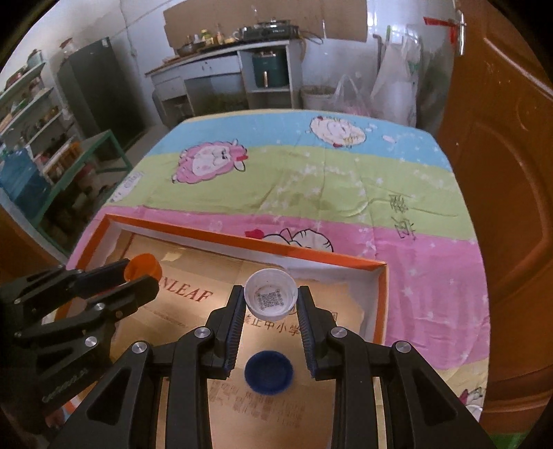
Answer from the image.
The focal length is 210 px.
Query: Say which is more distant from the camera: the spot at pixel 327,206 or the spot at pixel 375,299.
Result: The spot at pixel 327,206.
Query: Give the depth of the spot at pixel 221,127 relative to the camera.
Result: 348 millimeters.
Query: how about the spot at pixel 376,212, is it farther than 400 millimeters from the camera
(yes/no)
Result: No.
